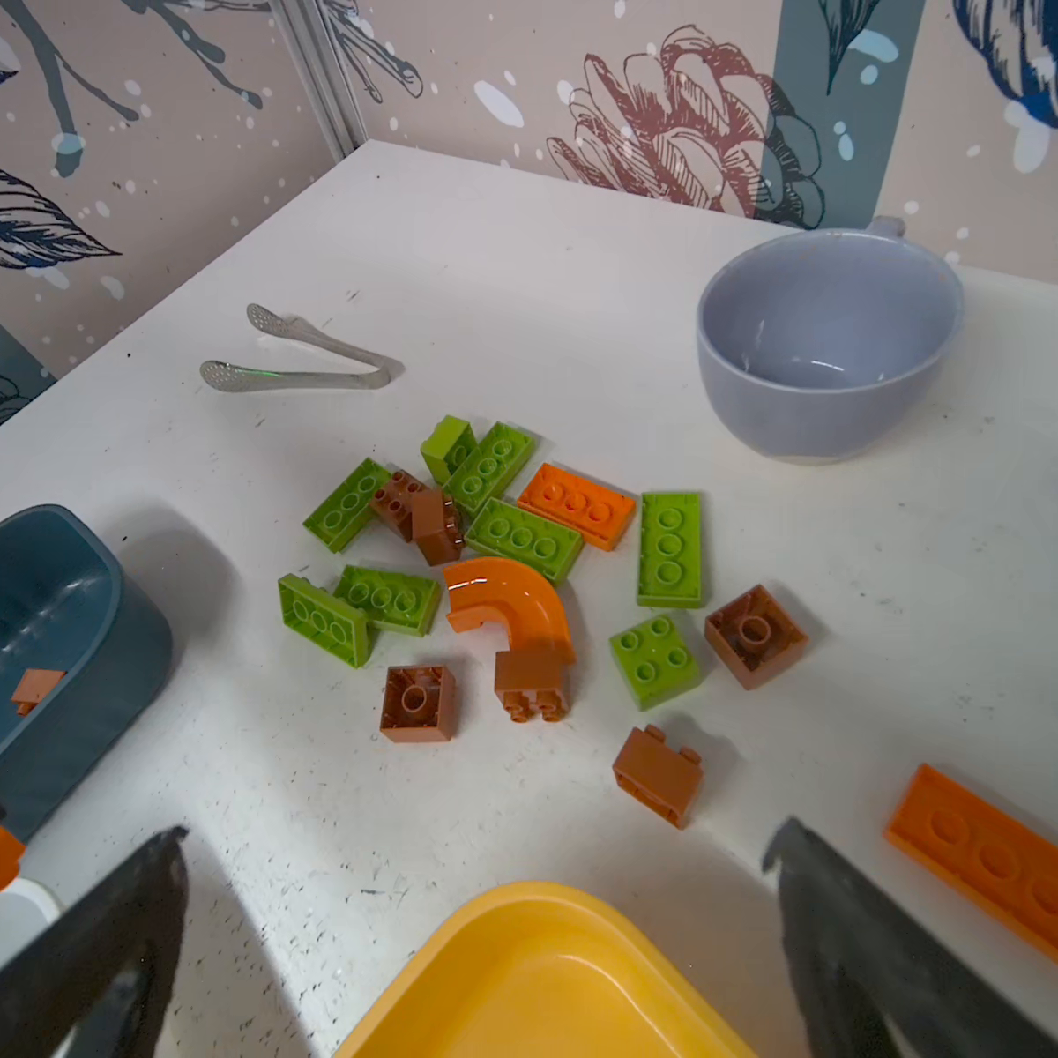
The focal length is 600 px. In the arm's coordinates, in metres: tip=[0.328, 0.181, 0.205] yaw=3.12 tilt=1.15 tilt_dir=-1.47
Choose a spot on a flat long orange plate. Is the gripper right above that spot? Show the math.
Flat long orange plate: pixel (1004, 871)
Going straight down, the gripper lands at: (593, 950)
Offset right in the picture ≈ 0.150 m
Offset up in the picture ≈ 0.019 m
Picture right, in the arm's axes = (cos(yaw), sin(yaw)) = (cos(3.12), sin(3.12)) = (-1.000, 0.022)
Picture up, in the arm's axes = (-sin(yaw), cos(yaw)) = (-0.022, -1.000)
Move = offset right × picture right + offset up × picture up = 0.150 × (-1.000, 0.022) + 0.019 × (-0.022, -1.000) = (-0.150, -0.016) m
Goal = tip + move = (0.328, 0.181) + (-0.150, -0.016) = (0.178, 0.165) m
Distance to move = √((-0.150)² + (-0.016)²) = 0.151 m
Lined up (within 0.02 m)? 0.151 ≥ 0.02, so no
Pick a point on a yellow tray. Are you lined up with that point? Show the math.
Yellow tray: pixel (546, 961)
Going straight down, the gripper lands at: (593, 950)
Offset right in the picture ≈ -0.021 m
Offset up in the picture ≈ -0.002 m
Picture right, in the arm's axes = (cos(yaw), sin(yaw)) = (cos(3.12), sin(3.12)) = (-1.000, 0.022)
Picture up, in the arm's axes = (-sin(yaw), cos(yaw)) = (-0.022, -1.000)
Move = offset right × picture right + offset up × picture up = -0.021 × (-1.000, 0.022) + (-0.002) × (-0.022, -1.000) = (0.021, 0.002) m
Goal = tip + move = (0.328, 0.181) + (0.021, 0.002) = (0.349, 0.183) m
Distance to move = √(0.021² + 0.002²) = 0.021 m
Lined up (within 0.02 m)? 0.021 ≥ 0.02, so no
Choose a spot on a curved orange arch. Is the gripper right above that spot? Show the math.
Curved orange arch: pixel (512, 602)
Going straight down, the gripper lands at: (593, 950)
Offset right in the picture ≈ -0.027 m
Offset up in the picture ≈ 0.150 m
Picture right, in the arm's axes = (cos(yaw), sin(yaw)) = (cos(3.12), sin(3.12)) = (-1.000, 0.022)
Picture up, in the arm's axes = (-sin(yaw), cos(yaw)) = (-0.022, -1.000)
Move = offset right × picture right + offset up × picture up = -0.027 × (-1.000, 0.022) + 0.150 × (-0.022, -1.000) = (0.024, -0.151) m
Goal = tip + move = (0.328, 0.181) + (0.024, -0.151) = (0.352, 0.030) m
Distance to move = √(0.024² + (-0.151)²) = 0.153 m
Lined up (within 0.02 m)? 0.153 ≥ 0.02, so no
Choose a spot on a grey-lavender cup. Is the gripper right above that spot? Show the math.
Grey-lavender cup: pixel (824, 338)
Going straight down, the gripper lands at: (593, 950)
Offset right in the picture ≈ 0.169 m
Offset up in the picture ≈ 0.273 m
Picture right, in the arm's axes = (cos(yaw), sin(yaw)) = (cos(3.12), sin(3.12)) = (-1.000, 0.022)
Picture up, in the arm's axes = (-sin(yaw), cos(yaw)) = (-0.022, -1.000)
Move = offset right × picture right + offset up × picture up = 0.169 × (-1.000, 0.022) + 0.273 × (-0.022, -1.000) = (-0.175, -0.269) m
Goal = tip + move = (0.328, 0.181) + (-0.175, -0.269) = (0.153, -0.088) m
Distance to move = √((-0.175)² + (-0.269)²) = 0.321 m
Lined up (within 0.02 m)? 0.321 ≥ 0.02, so no
